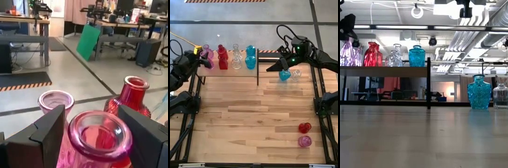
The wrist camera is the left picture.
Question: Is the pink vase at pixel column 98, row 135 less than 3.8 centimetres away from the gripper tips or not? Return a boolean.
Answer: true

